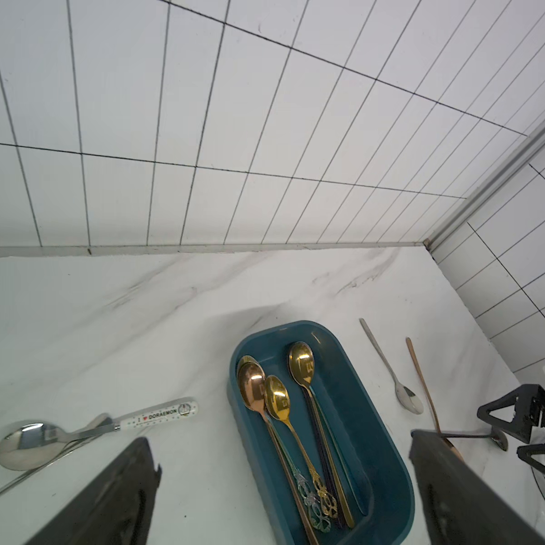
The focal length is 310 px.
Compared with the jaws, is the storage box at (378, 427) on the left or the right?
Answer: right
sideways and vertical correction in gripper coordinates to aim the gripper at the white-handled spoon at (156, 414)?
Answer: left by 135 mm and down by 197 mm
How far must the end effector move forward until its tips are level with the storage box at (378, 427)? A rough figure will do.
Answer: 191 mm
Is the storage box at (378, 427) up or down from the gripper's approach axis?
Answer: down
